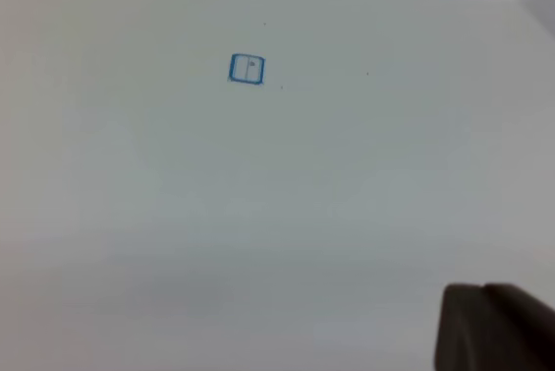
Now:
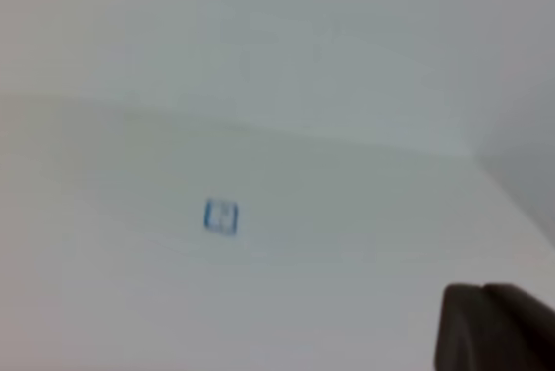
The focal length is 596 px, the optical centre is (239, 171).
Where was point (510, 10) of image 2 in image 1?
out of view
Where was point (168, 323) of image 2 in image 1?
[198, 175]
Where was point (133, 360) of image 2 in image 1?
[164, 211]
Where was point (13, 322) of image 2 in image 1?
[42, 177]
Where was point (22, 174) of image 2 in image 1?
[36, 32]
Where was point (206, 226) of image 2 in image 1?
[232, 80]
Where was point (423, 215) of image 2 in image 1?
[464, 60]
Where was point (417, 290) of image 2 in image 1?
[455, 137]
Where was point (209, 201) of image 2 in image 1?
[234, 57]
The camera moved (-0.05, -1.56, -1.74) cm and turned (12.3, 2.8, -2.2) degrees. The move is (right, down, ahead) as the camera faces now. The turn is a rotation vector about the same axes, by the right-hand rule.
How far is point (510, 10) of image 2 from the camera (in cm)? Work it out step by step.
In image 1: out of view, so can't triangulate
Estimated depth ≈ 61.8 cm
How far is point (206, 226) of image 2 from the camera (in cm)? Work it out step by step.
In image 1: (232, 80)
Lens distortion: small
With the camera's turn undone = (232, 80) rotated by (-12.3, -2.8, 2.2) degrees = (204, 208)
Parallax in y = 208 - 226 = -18 px
Pixels from centre = 208 - 171 = 37 px
Depth = (focal length · move down - pixels from centre · move ahead) / parallax = (596 · (-1.56) - 37 · (-1.74)) / (-18) = (-929.76 - (-64.38)) / (-18) = -865.38 / (-18) = 48.1 cm
